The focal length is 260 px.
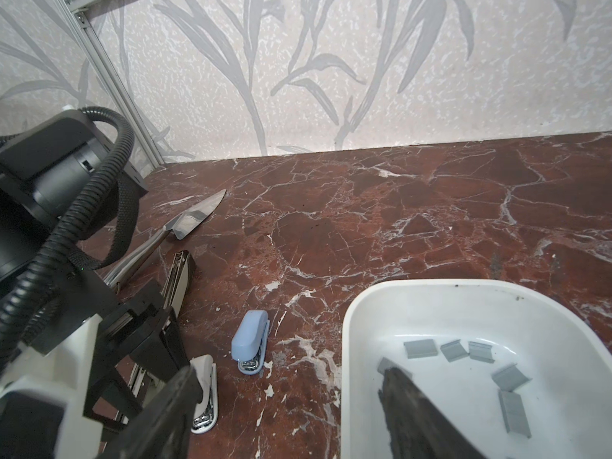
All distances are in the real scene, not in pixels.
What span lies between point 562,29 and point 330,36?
1.177 ft

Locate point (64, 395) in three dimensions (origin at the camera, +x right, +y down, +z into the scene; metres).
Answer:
(-0.121, 0.078, 0.119)

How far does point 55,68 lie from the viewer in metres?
0.570

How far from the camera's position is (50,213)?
155mm

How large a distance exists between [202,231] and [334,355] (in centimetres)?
32.5

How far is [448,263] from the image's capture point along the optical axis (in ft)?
1.071

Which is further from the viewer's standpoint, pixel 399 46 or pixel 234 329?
pixel 399 46

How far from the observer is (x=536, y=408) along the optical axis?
210 mm

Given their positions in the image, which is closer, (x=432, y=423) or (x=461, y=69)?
(x=432, y=423)

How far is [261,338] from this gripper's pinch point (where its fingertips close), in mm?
193

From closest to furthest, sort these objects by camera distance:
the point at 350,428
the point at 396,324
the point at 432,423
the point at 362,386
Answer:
the point at 432,423, the point at 350,428, the point at 362,386, the point at 396,324

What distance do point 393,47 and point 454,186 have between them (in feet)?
0.892

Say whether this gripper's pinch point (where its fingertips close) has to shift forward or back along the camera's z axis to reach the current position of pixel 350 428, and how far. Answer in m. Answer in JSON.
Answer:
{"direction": "forward", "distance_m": 0.077}

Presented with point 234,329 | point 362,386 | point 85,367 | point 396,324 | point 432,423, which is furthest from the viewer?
point 234,329

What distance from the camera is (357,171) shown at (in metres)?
0.518

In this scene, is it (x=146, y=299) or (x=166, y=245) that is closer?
(x=146, y=299)

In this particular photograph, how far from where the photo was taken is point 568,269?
0.296 metres

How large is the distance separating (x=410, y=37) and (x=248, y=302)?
0.510m

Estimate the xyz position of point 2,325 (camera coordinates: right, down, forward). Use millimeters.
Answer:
(-121, 36, 93)

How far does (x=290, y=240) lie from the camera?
41.0 centimetres

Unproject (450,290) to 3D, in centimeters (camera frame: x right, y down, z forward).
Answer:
(12.3, 4.9, 23.2)

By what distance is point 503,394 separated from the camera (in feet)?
0.716

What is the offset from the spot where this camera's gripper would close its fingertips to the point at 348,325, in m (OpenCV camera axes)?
(0.043, 0.024, 0.124)

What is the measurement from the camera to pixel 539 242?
1.070 feet

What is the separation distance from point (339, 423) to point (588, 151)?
1.718 feet

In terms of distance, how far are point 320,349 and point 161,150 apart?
2.617 ft

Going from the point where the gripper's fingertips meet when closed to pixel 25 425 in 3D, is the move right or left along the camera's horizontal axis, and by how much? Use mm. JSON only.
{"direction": "left", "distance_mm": 111}
